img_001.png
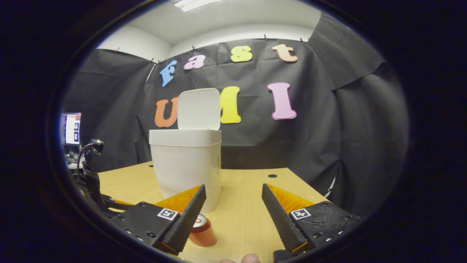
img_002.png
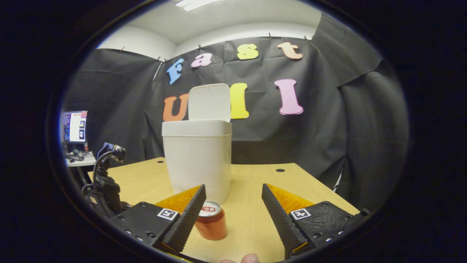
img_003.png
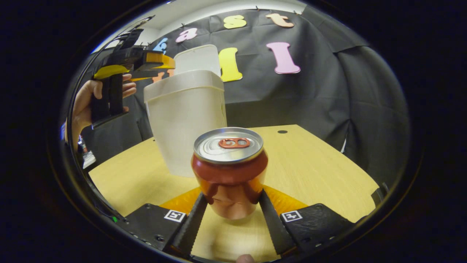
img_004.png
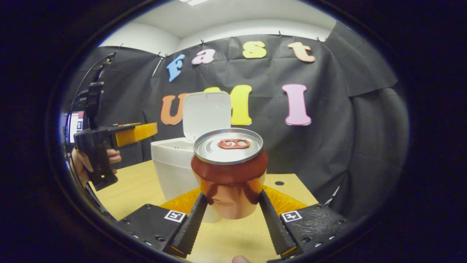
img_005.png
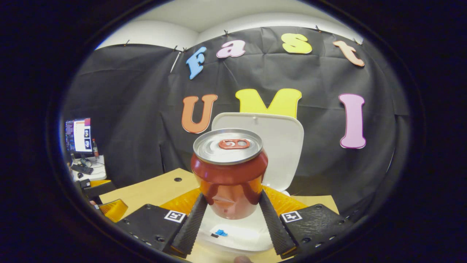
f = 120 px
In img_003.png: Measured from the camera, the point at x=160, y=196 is 20.7 cm away.
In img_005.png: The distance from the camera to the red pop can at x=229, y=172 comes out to 7.4 cm.
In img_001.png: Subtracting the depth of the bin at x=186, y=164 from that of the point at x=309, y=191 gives 9.7 cm.
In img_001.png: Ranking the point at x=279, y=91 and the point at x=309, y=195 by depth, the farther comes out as the point at x=279, y=91.
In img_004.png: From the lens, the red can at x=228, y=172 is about 7.5 cm away.
